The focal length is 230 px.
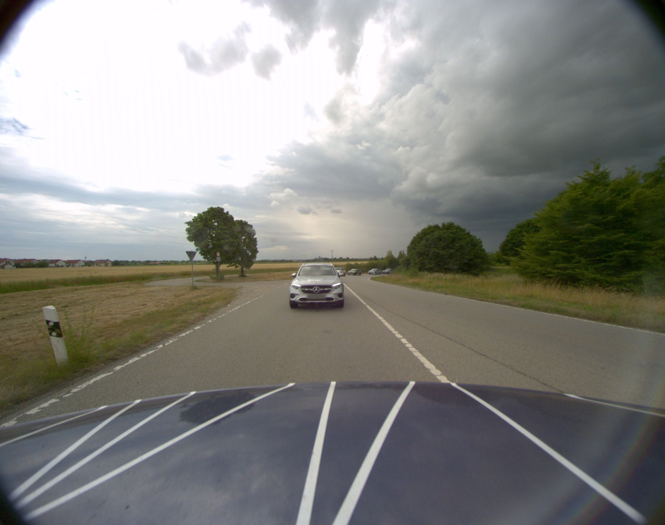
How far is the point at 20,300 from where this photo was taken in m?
13.1

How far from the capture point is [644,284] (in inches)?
377

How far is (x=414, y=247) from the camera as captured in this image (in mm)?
39967

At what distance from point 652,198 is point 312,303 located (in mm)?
16965

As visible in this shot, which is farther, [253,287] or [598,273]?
[253,287]

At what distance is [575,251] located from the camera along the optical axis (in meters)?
12.4

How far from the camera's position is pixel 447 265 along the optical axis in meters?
28.4

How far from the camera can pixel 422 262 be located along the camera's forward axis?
2988 cm

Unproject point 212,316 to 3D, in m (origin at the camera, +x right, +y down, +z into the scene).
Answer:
(-4.04, 1.70, 7.75)

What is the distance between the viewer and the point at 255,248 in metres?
32.3

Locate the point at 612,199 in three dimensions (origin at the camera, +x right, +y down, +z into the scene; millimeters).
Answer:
(12822, -3001, 10739)

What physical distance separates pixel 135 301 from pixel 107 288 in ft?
36.7

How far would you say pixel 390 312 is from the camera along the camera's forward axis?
7943 mm

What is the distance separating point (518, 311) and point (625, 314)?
2.61m

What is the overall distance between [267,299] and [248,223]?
25489mm

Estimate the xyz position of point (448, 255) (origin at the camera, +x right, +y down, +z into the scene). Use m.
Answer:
(13.83, -1.14, 28.26)

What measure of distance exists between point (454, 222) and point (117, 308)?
4213 centimetres

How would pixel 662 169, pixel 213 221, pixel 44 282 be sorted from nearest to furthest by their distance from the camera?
pixel 662 169
pixel 44 282
pixel 213 221

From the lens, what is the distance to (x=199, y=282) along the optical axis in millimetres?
25948

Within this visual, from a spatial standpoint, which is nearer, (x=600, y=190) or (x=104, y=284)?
(x=600, y=190)

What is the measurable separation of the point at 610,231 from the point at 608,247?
0.96 metres

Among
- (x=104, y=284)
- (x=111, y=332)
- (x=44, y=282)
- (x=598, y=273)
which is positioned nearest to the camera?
(x=111, y=332)

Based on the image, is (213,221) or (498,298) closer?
(498,298)
